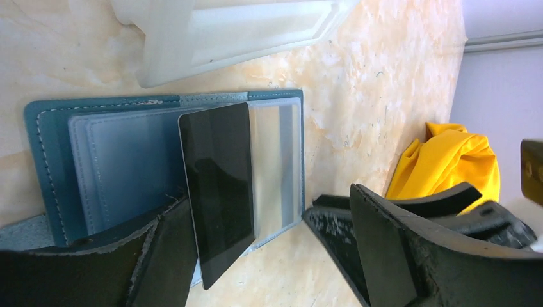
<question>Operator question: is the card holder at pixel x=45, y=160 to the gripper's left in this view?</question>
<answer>yes</answer>
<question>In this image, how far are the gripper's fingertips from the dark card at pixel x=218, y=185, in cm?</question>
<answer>3.1 cm</answer>
